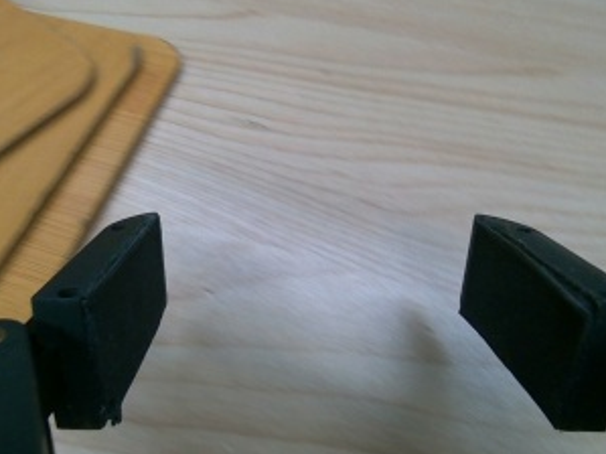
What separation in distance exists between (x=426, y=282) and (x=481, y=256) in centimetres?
3.5

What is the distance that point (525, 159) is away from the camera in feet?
0.470

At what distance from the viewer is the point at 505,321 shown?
0.084 metres

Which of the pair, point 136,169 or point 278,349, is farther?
point 136,169

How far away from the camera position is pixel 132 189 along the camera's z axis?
13.4 centimetres

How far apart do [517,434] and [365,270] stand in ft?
0.174

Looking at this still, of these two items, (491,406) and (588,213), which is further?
(588,213)

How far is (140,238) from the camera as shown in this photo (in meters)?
0.080

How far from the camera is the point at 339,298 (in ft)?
0.396

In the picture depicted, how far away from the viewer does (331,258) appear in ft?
0.413

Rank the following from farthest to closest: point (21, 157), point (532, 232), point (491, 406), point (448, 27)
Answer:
point (448, 27) > point (21, 157) > point (491, 406) > point (532, 232)

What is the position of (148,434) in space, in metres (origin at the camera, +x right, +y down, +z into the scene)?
(-0.037, 0.050, 0.103)

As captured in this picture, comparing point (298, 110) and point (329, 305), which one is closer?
point (329, 305)

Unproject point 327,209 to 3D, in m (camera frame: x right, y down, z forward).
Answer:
(0.007, -0.005, 0.133)

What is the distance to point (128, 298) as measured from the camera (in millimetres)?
75

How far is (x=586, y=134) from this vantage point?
0.487ft

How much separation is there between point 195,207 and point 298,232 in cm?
3.2

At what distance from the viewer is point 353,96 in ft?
0.504

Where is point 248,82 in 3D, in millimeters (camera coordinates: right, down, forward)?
(-20, -51, 155)

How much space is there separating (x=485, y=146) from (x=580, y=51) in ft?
0.202

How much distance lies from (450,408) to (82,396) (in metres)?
0.084

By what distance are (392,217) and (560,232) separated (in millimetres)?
49

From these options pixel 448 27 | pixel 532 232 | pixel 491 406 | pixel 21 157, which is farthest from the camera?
pixel 448 27
